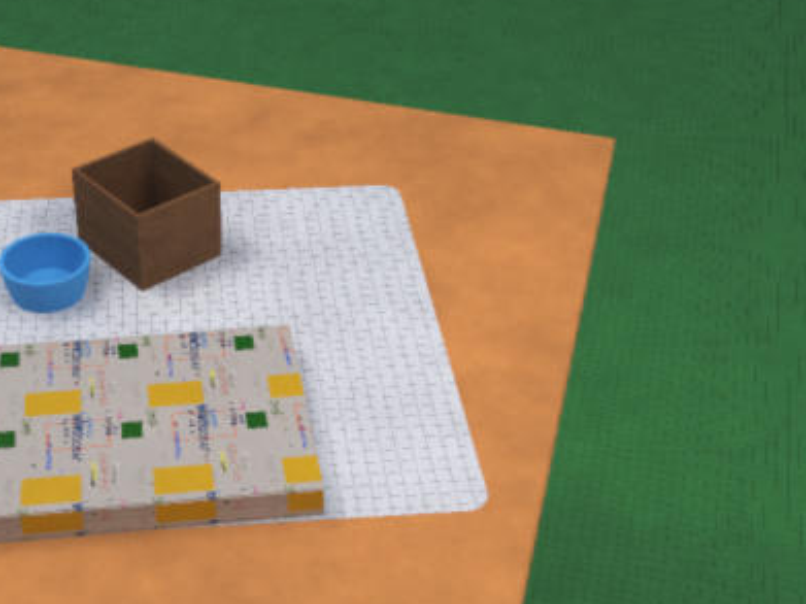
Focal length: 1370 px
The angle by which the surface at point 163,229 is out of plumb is 0 degrees.
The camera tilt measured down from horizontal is 37 degrees.
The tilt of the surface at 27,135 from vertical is 90 degrees.
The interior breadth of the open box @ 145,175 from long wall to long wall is 7.0 cm.
